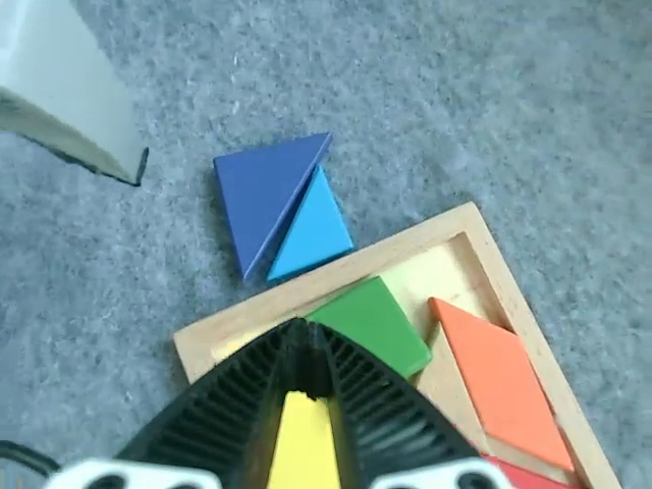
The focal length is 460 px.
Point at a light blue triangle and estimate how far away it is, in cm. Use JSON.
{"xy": [318, 236], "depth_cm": 16.7}
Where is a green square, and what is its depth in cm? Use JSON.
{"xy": [368, 315], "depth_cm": 16.0}
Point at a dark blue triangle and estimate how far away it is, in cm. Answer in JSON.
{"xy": [261, 180], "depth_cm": 16.9}
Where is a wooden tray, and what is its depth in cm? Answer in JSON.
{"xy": [446, 259], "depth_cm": 17.5}
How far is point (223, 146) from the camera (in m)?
0.180
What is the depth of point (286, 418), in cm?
15.2
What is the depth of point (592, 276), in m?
0.183
